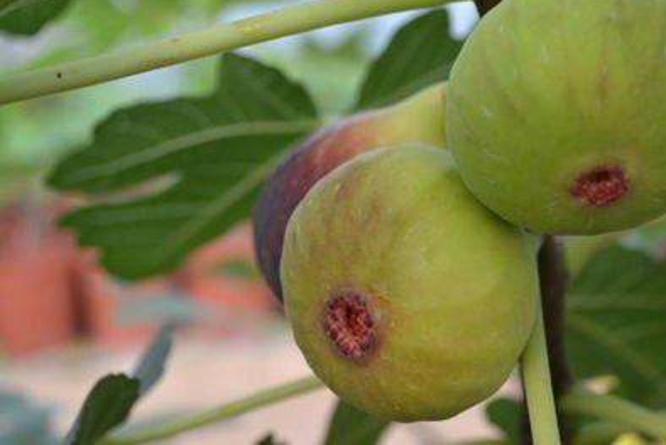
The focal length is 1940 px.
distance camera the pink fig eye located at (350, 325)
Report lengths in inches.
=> 13.4 inches
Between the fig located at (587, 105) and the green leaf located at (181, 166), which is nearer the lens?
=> The fig
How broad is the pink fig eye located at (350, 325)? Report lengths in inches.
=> 0.4 inches
